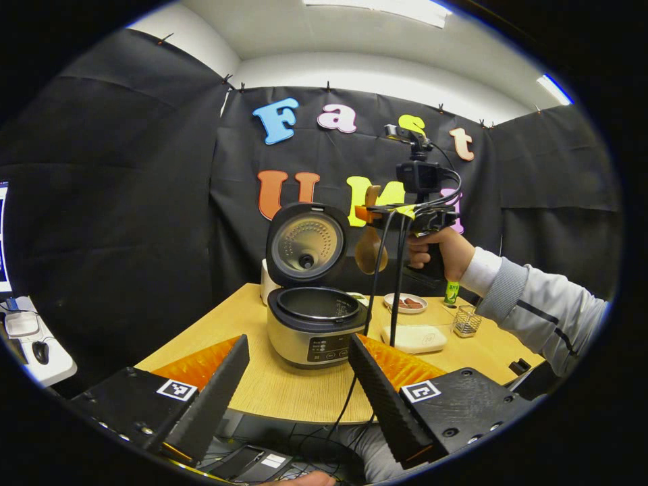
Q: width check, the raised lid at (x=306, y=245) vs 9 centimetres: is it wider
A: yep
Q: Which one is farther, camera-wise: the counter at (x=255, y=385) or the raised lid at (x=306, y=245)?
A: the raised lid
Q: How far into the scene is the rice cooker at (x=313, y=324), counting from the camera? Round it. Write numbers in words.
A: thirty-nine centimetres
